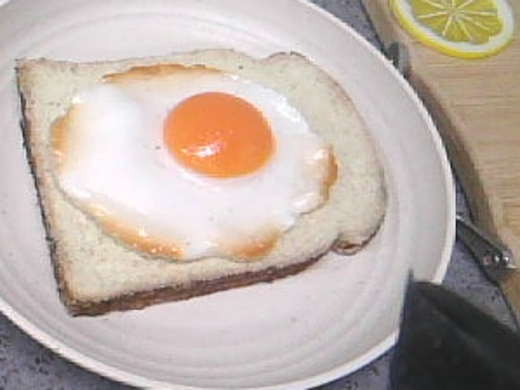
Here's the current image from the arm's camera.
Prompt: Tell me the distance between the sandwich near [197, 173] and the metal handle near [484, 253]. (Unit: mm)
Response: 117 mm

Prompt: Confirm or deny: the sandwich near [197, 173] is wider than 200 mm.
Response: no

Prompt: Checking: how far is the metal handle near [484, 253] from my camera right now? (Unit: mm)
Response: 327 mm

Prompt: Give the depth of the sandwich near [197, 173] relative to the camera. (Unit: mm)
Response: 306 mm

